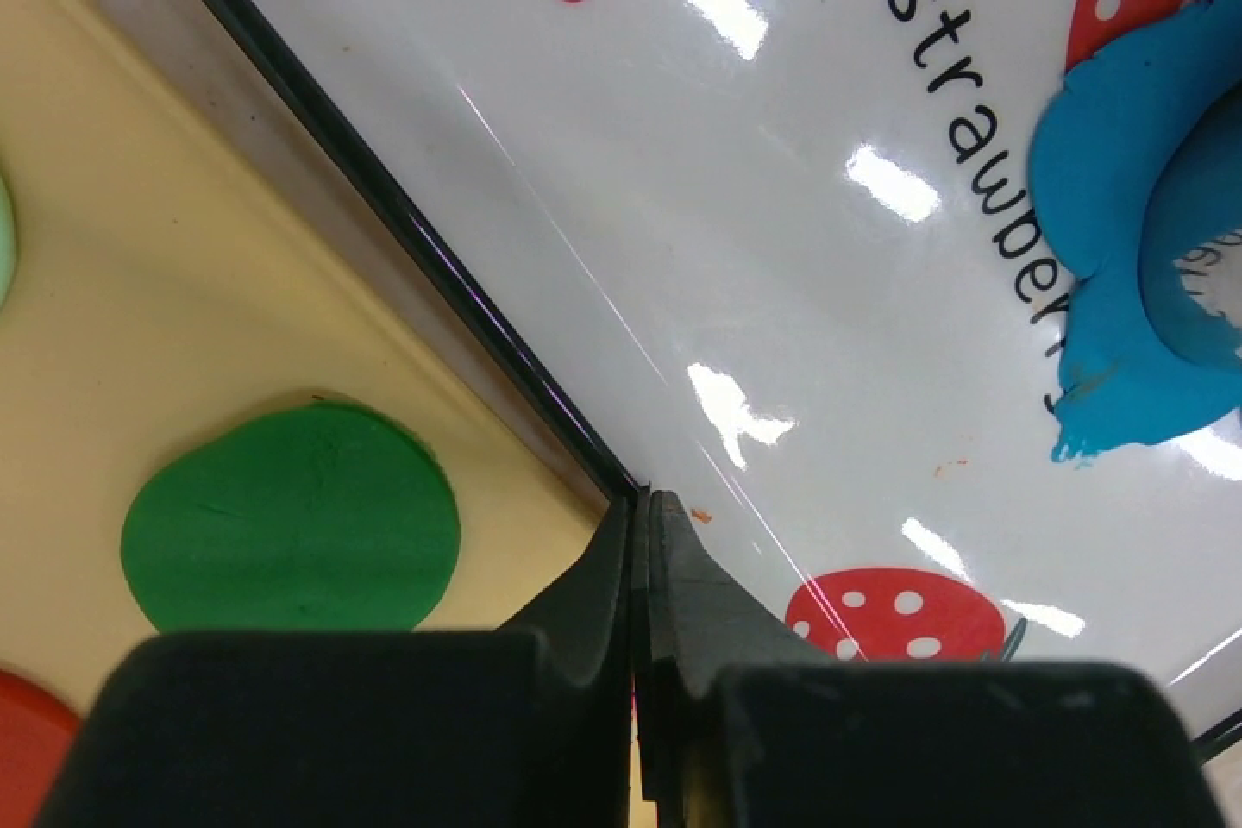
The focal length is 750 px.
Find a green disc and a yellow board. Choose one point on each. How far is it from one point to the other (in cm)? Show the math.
Green disc: pixel (292, 533), depth: about 15.3 cm
Yellow board: pixel (190, 318), depth: about 13.7 cm
Offset in the image plane: about 4.4 cm
Depth offset = 15.3 - 13.7 = 1.6 cm
Straight-line distance = sqrt(offset in the image plane^2 + depth offset^2) = sqrt(4.4^2 + 1.6^2) = 4.7 cm
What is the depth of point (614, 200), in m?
0.145
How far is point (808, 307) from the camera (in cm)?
16.1
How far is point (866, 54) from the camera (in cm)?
14.5
